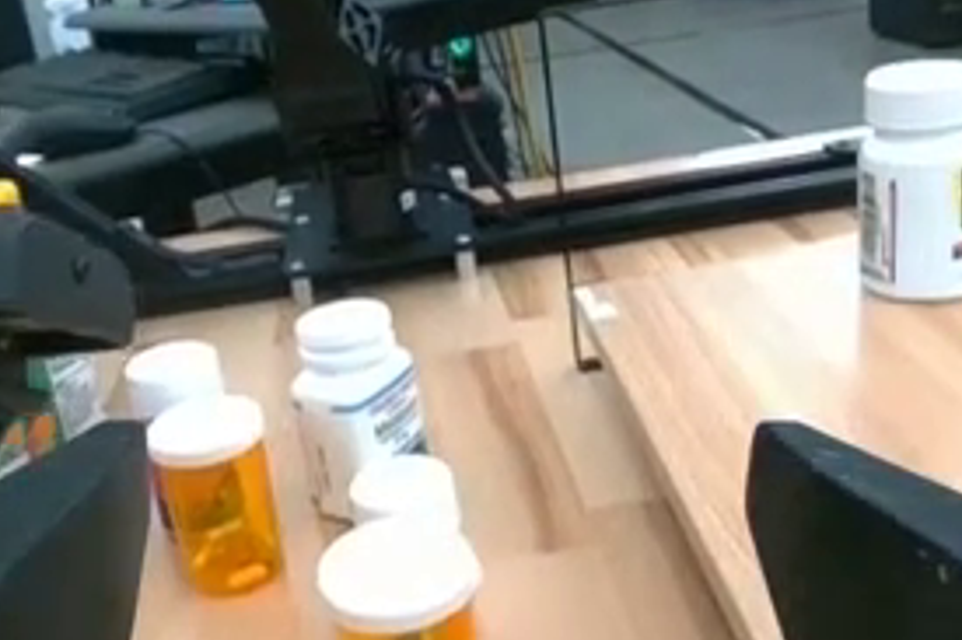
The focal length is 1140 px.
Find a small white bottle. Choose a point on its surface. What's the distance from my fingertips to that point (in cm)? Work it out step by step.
Where the fingertips would meet: pixel (466, 463), depth: about 10.9 cm
Small white bottle: pixel (928, 152), depth: about 45.3 cm
Ahead = object depth - fingertip depth = 45.3 - 10.9 = 34.4 cm
Right of the fingertips: about 21.9 cm
Down from the fingertips: about -6.6 cm
Straight-line distance = sqrt(ahead^2 + right^2 + down^2) = sqrt(34.4^2 + 21.9^2 + (-6.6)^2) = 41.3 cm
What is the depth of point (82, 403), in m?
0.521
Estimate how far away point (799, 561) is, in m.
0.096
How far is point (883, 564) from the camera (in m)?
0.084
